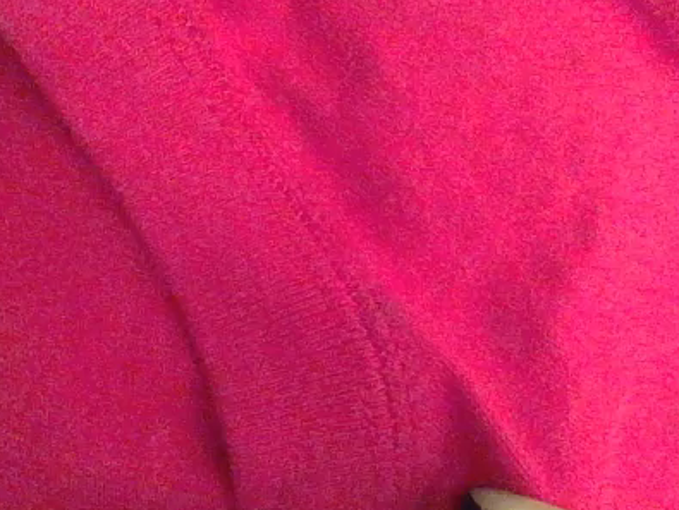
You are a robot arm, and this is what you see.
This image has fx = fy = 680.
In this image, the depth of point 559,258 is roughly 101 mm.
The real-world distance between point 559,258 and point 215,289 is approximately 51 mm.
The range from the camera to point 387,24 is 91 mm.
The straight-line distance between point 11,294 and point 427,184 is 56 mm.
